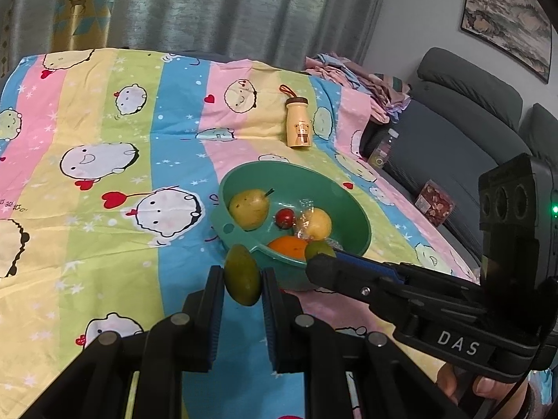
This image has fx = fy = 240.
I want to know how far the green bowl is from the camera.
37cm
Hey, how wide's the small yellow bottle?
7cm
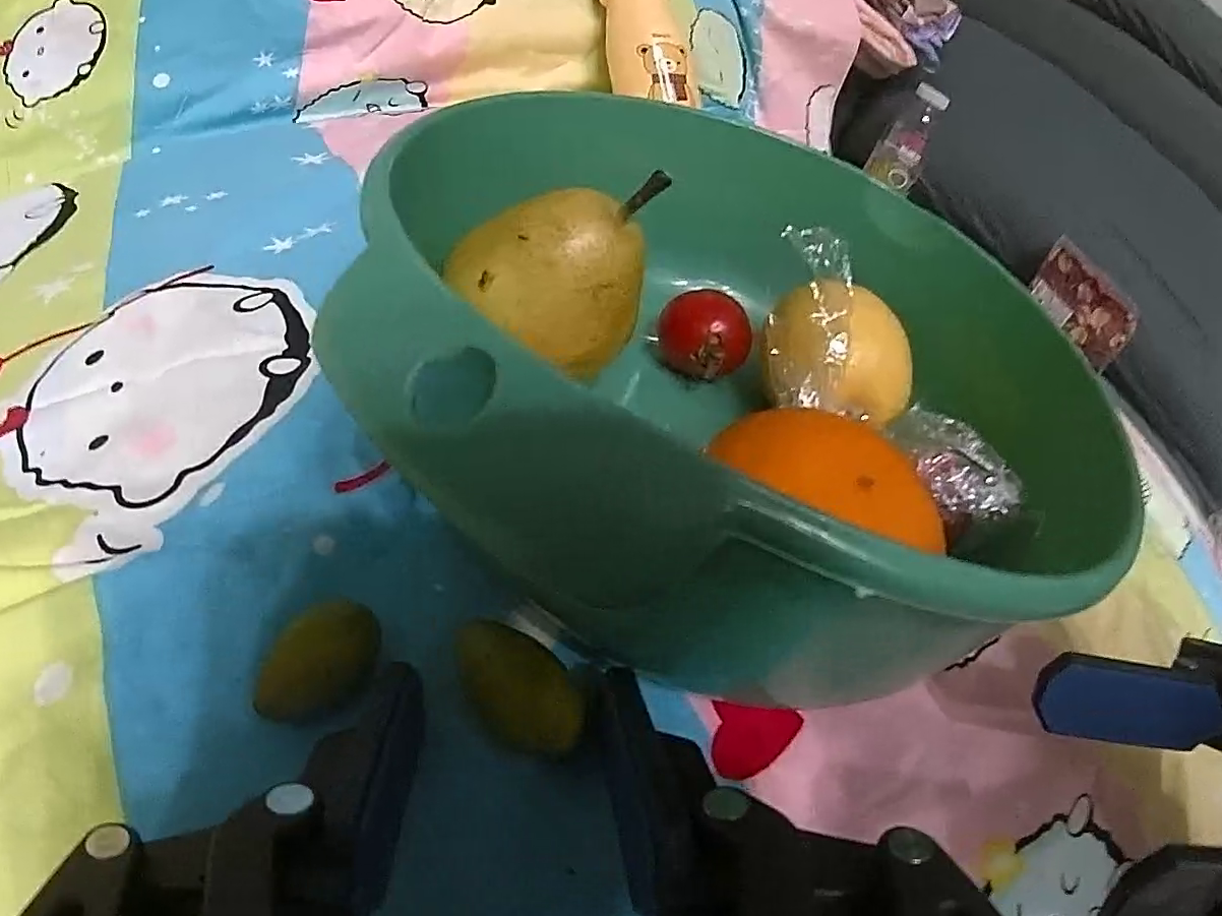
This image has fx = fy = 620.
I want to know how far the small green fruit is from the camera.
11cm
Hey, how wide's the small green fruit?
2cm
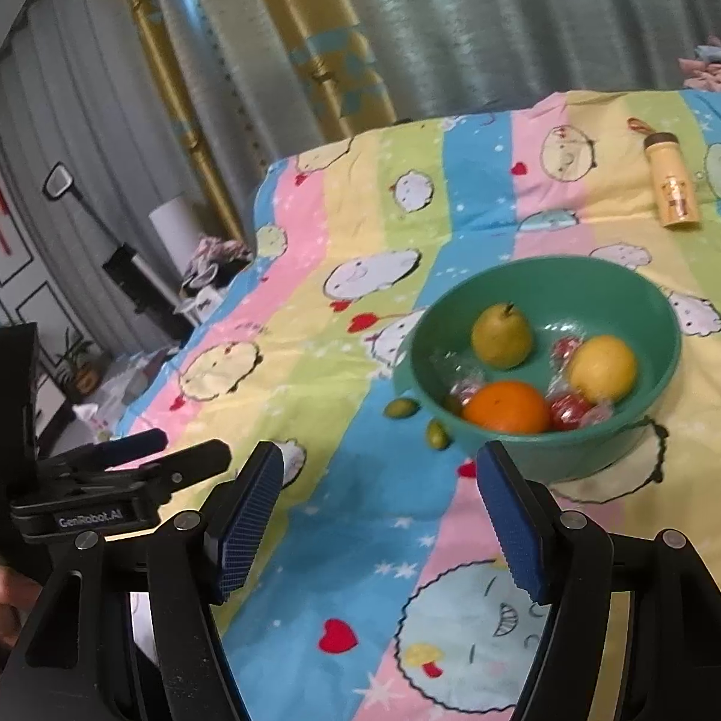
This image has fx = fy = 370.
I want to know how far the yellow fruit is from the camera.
23cm
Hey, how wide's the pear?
5cm
